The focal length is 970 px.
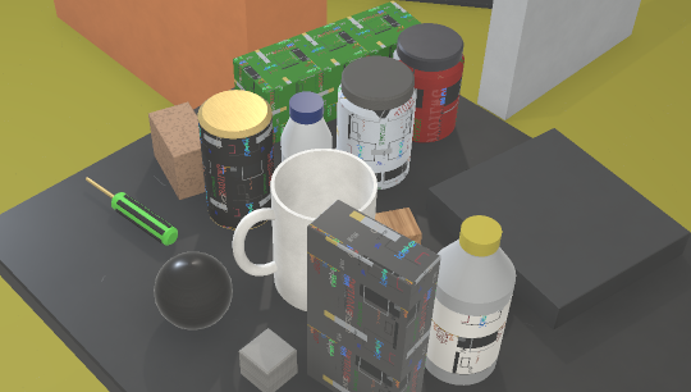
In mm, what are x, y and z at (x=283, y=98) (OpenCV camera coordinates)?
(-63, -98, 977)

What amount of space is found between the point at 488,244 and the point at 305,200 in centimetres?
21.4

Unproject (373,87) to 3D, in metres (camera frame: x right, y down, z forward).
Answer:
(0.025, -0.099, 0.893)

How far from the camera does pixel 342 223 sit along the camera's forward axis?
2.231 feet

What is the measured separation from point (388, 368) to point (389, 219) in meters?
0.200

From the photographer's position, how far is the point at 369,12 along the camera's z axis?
1.066 metres

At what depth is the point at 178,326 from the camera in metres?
0.804

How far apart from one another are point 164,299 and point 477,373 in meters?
0.264

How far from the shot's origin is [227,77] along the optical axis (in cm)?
206.5

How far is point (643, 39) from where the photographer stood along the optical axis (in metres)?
2.563

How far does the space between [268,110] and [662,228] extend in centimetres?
37.3

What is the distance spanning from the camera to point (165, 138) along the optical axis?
0.924 metres

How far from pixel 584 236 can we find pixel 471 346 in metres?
0.187

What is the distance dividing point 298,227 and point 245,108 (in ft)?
0.455

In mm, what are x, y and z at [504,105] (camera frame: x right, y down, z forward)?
(370, -209, 2280)

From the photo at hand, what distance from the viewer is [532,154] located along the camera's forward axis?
3.158ft

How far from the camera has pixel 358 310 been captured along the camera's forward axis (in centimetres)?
69.6

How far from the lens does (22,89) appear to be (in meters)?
2.349
